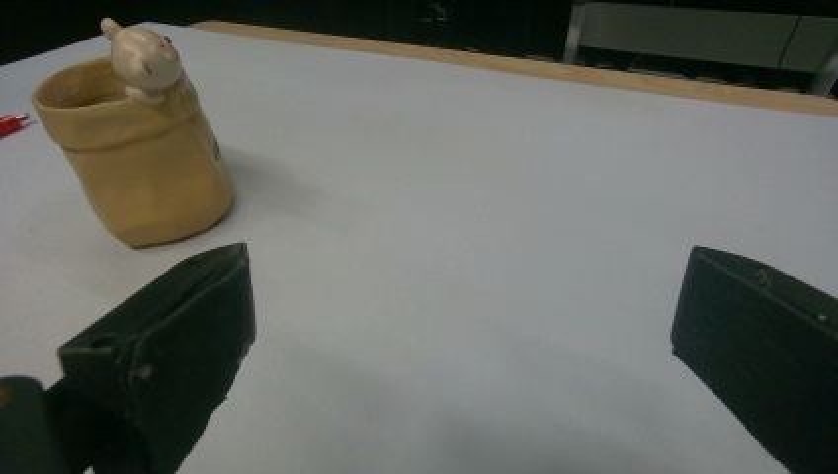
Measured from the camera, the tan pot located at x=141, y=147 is 7.9 inches away.
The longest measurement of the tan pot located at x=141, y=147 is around 4.2 inches.
